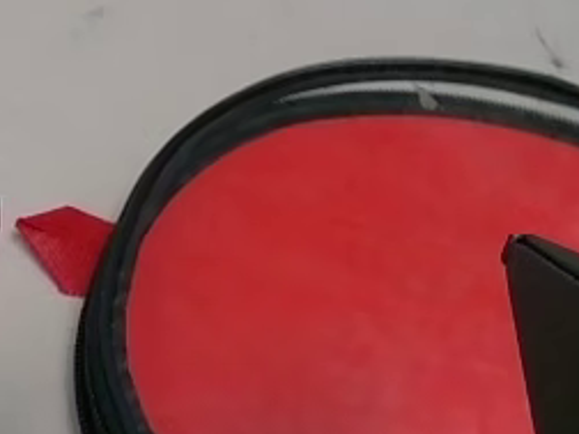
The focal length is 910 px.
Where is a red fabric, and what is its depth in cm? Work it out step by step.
Pixel: (67, 237)
Edge pixels: (46, 271), (71, 207)
Size in pixels = √((71 − 46)² + (271 − 207)²) = 69 px
Real size ≈ 2.1 cm
Depth = focal length × real size / size in pixels = 910 × 2.1 / 69 = 27.7 cm
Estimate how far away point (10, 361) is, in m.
0.24
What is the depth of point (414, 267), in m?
0.25
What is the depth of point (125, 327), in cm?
22.9
